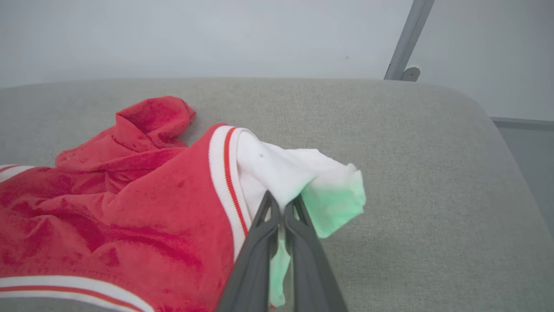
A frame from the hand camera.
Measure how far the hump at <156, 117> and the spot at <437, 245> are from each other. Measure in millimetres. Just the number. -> 373
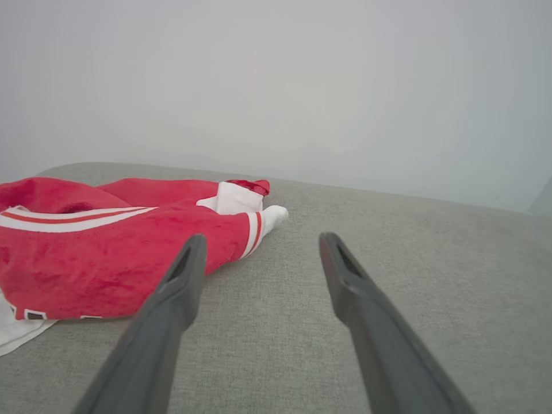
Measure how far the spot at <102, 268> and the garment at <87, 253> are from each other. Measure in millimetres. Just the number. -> 14
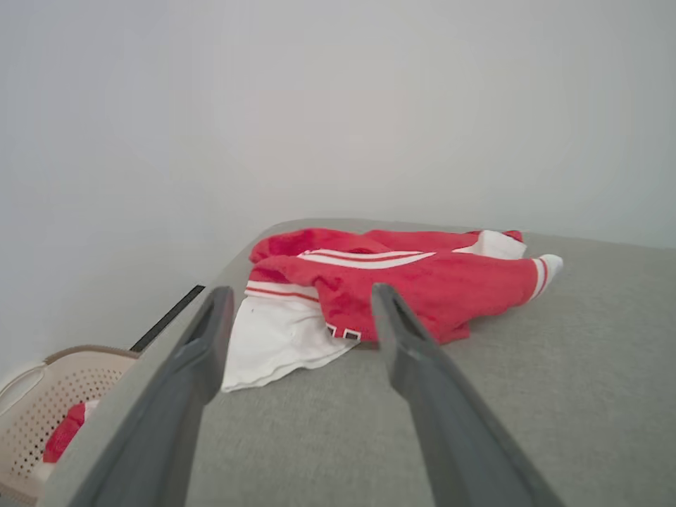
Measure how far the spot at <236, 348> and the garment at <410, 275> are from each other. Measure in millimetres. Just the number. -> 164
